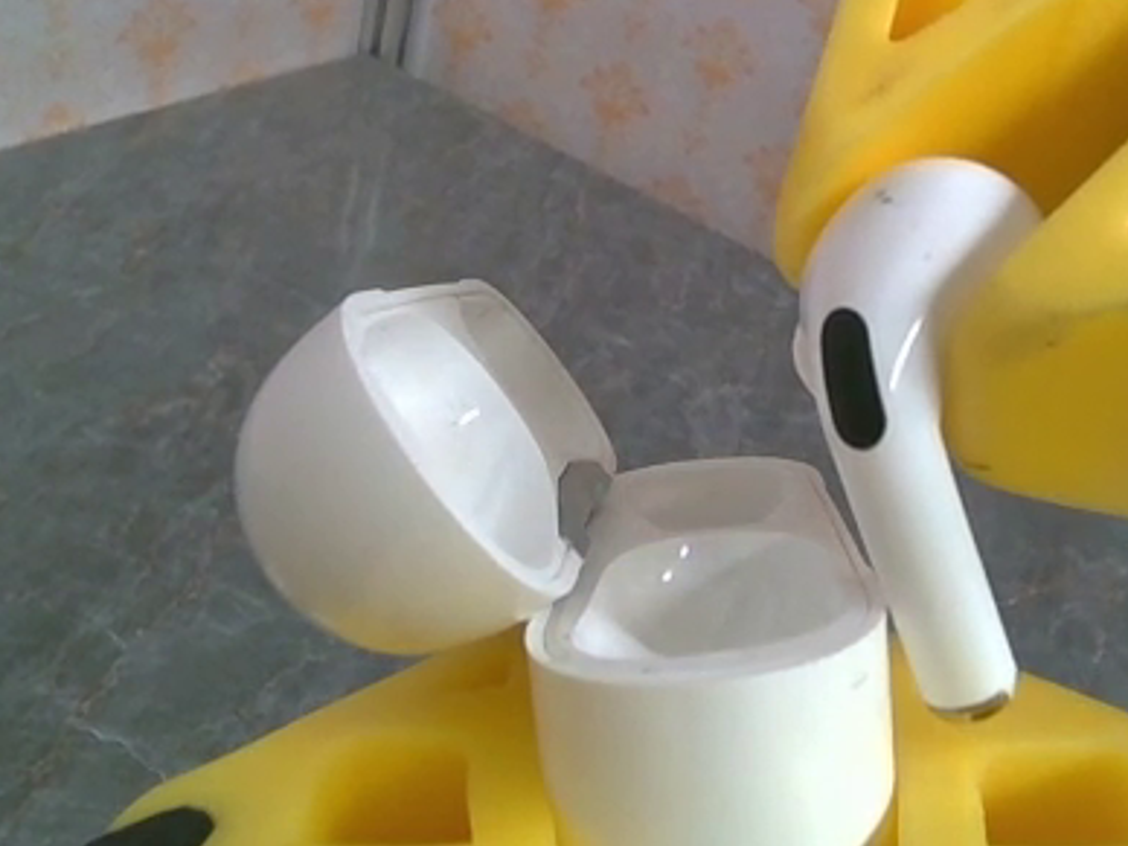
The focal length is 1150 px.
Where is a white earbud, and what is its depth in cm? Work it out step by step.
Position in the image: (905, 411)
Opposite edges: (899, 634), (922, 164)
Apparent size = √((922 - 899)² + (634 - 164)²) = 471 px
Real size ≈ 2.8 cm
Distance from the camera = focal length · real size / apparent size = 1150 · 2.8 / 471 = 6.8 cm
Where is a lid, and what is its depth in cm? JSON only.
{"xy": [420, 469], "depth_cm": 5.7}
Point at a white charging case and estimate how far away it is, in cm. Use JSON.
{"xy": [702, 731], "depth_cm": 5.7}
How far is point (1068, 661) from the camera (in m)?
0.525
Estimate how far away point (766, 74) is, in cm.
79.3
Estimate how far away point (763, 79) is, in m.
0.796
